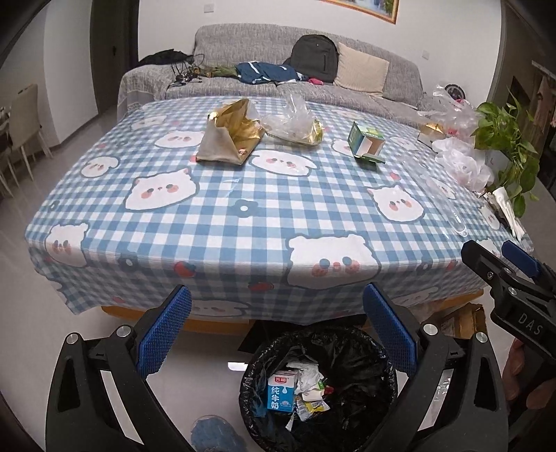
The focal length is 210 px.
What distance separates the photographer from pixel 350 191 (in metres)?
0.291

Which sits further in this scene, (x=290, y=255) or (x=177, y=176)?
(x=177, y=176)

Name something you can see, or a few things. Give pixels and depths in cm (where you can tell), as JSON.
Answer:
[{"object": "gold foil bag", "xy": [229, 137], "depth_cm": 26.5}, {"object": "cardboard box", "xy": [466, 320]}, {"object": "blue milk carton", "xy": [282, 390], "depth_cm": 40.8}, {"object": "black-lined trash bin", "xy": [364, 350], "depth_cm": 34.7}, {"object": "clear plastic tube", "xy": [447, 205]}, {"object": "crumpled clear bag", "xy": [291, 121]}]

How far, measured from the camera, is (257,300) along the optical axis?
0.249 metres

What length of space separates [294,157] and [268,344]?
1.028 feet

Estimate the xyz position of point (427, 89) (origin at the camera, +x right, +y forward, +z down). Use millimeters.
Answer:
(1525, 1403, -1401)

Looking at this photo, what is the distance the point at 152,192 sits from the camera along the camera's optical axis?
24.7 centimetres

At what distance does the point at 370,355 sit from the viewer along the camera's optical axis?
33.5cm

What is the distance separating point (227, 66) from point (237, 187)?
136.9 cm

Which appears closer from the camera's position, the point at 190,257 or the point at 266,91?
the point at 190,257

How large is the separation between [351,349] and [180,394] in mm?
471

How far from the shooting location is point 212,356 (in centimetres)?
50.8

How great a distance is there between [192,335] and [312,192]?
53.6cm

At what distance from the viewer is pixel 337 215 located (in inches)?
9.98

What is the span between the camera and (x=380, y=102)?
1.146 metres

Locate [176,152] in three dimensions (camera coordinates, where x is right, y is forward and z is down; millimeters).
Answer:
(-169, 318, -128)

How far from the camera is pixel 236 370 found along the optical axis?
48.9 cm
